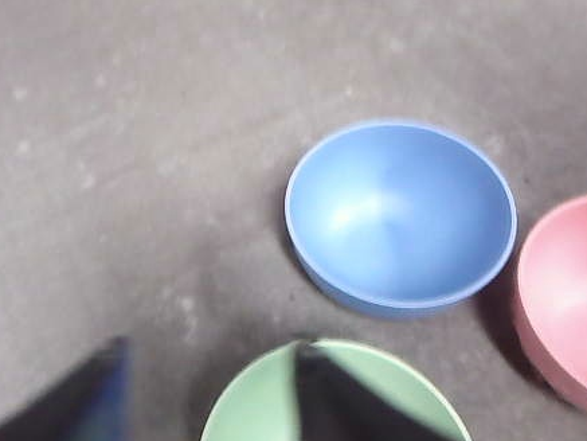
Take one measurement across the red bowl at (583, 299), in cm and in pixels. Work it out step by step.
True size ≈ 13.0 cm
Opposite edges: (570, 201), (570, 402)
Apparent size = 402 − 201 = 201 px
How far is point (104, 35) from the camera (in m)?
0.67
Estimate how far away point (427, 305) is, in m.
0.37
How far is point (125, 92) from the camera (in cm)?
61.9
